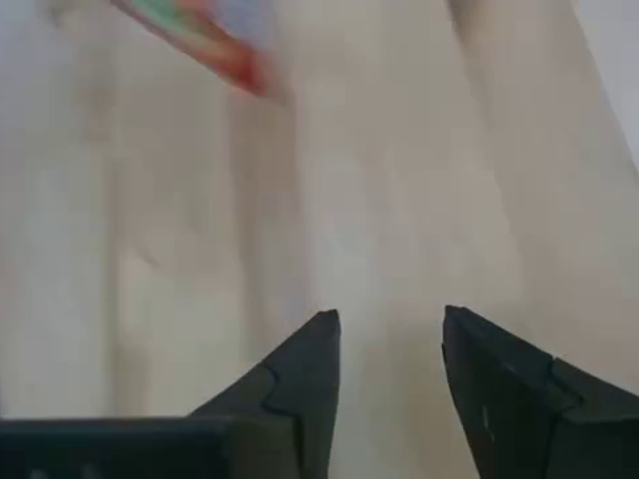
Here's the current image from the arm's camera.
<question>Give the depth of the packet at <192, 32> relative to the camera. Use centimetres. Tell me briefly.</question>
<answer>Somewhere near 18.3 cm.</answer>
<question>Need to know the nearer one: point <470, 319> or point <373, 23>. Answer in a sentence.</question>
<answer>The closer one is point <470, 319>.</answer>
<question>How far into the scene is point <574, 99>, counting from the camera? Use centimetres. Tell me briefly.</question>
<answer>About 15.1 cm from the camera.</answer>
